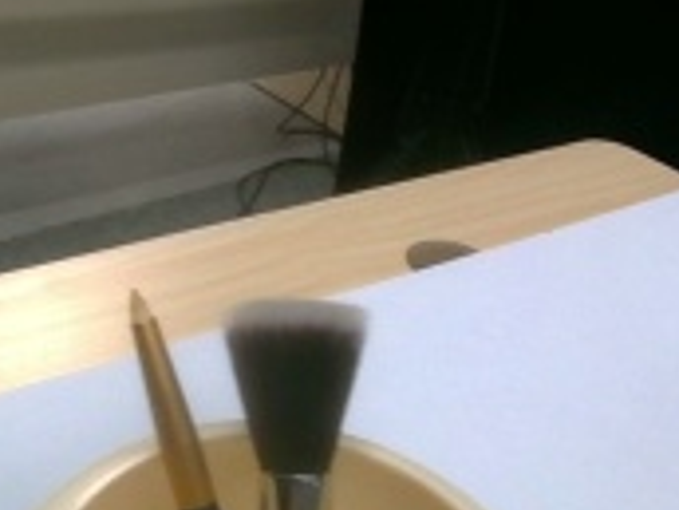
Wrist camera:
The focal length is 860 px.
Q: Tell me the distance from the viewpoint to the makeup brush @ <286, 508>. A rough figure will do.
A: About 15 cm from the camera.
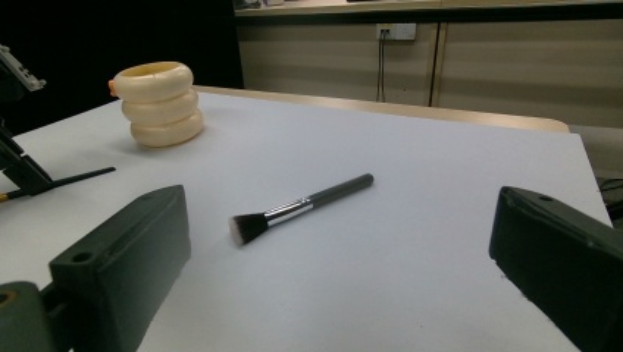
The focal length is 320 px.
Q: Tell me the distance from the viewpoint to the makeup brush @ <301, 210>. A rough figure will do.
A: About 29 cm from the camera.
